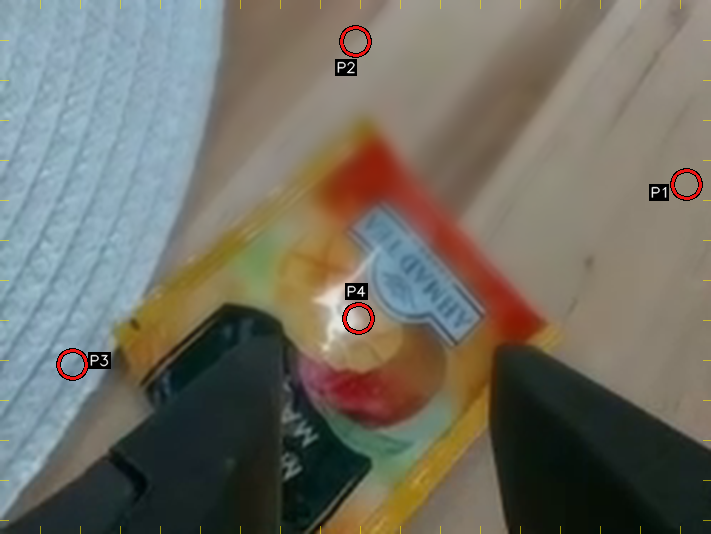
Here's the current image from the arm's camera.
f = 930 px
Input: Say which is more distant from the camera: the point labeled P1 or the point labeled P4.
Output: The point labeled P1
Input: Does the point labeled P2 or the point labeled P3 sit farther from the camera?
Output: The point labeled P2
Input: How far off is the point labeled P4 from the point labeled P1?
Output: 9.8 cm
